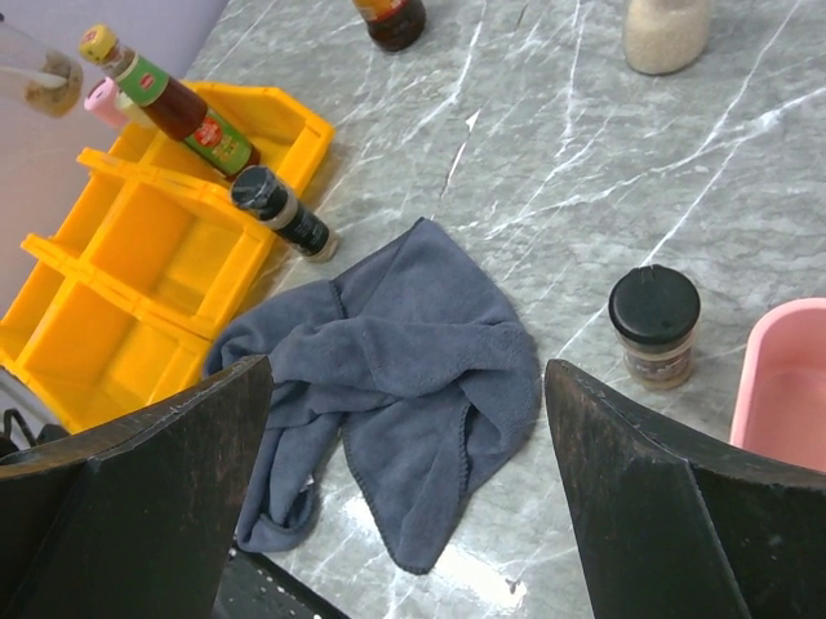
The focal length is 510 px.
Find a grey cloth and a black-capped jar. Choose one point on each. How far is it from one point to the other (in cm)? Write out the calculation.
Grey cloth: pixel (405, 353), depth ≈ 37.9 cm
Black-capped jar: pixel (654, 302), depth ≈ 24.2 cm
Gap across the image ≈ 12.9 cm
Depth gap = 37.9 - 24.2 = 13.7 cm
Distance = sqrt(gap across the image^2 + depth gap^2) = sqrt(12.9^2 + 13.7^2) = 18.8 cm
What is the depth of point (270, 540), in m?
0.39
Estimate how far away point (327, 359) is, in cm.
37.6
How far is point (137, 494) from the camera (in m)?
0.08
